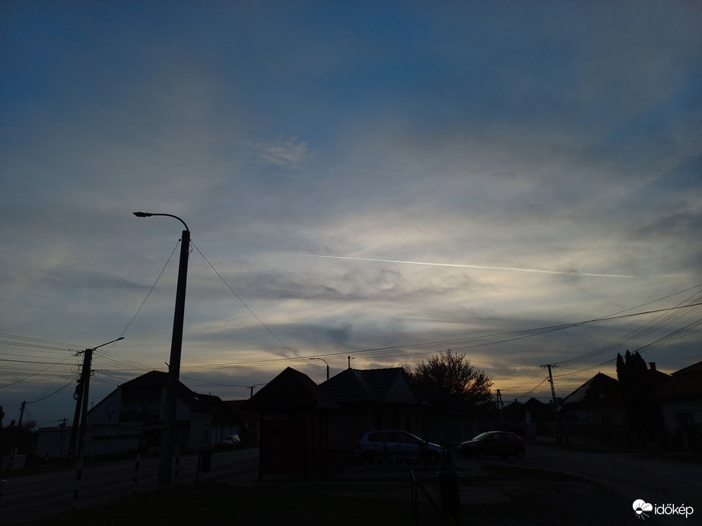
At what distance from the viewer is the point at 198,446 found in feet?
191

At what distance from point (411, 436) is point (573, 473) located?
768cm

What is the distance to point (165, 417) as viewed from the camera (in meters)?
15.3

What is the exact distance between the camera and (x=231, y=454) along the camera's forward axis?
4453 cm

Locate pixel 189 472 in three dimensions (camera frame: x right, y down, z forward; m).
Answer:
(-8.11, 10.49, 24.05)

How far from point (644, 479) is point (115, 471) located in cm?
2667

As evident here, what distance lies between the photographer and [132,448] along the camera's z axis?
50.2m

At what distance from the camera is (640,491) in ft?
46.6

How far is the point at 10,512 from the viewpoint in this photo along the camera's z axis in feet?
42.9

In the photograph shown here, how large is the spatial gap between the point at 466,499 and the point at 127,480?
15.8 m

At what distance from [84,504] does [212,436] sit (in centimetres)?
5232

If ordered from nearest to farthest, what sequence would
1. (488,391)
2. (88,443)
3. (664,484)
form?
(664,484)
(88,443)
(488,391)

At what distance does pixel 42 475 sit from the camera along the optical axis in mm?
28703

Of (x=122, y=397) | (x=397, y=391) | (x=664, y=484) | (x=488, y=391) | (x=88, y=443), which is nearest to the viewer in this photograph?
(x=664, y=484)

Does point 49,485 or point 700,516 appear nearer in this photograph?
point 700,516

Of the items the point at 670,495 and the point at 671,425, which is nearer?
the point at 670,495

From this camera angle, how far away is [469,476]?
1861cm

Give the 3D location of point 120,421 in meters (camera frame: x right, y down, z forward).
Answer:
(-27.74, 19.09, 57.81)

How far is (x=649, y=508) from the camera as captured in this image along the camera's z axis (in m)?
11.4

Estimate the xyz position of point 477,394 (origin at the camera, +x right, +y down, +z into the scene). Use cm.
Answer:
(1896, 1970, 7212)

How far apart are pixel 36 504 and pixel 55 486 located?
6.78 m

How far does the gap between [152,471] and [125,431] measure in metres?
33.6

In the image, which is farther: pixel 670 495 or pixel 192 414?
pixel 192 414
